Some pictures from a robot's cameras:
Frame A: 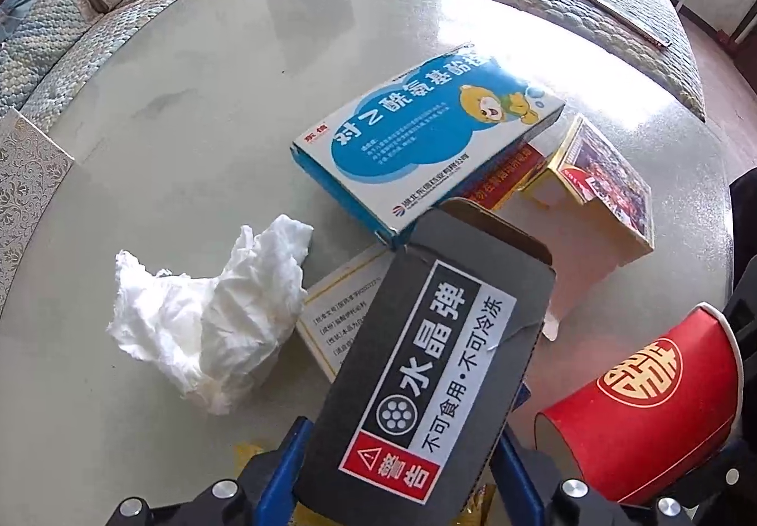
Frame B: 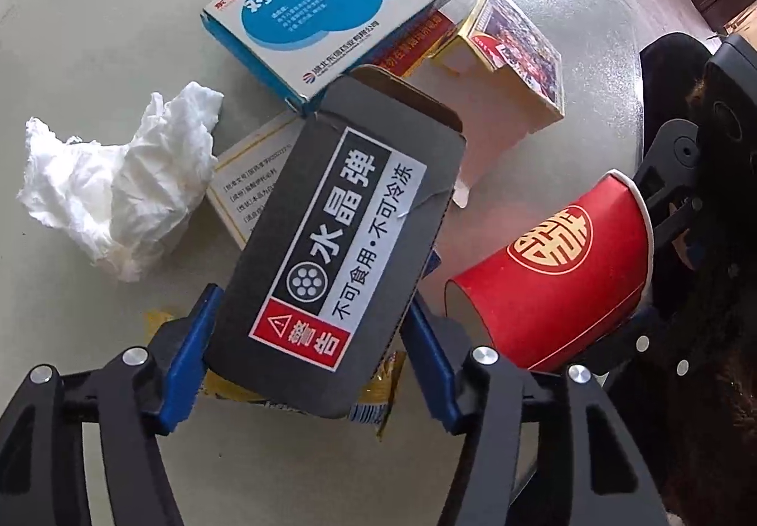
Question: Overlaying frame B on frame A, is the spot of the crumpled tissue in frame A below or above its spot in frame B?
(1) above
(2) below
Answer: 2

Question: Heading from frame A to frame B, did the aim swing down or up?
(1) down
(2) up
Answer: 1

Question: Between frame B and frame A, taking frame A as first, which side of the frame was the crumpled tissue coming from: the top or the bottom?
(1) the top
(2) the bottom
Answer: 2

